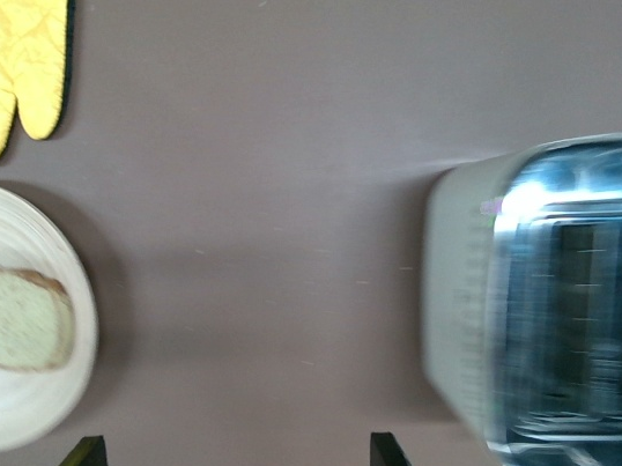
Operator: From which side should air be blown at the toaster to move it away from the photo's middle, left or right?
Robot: left
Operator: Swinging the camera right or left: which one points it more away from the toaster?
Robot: left
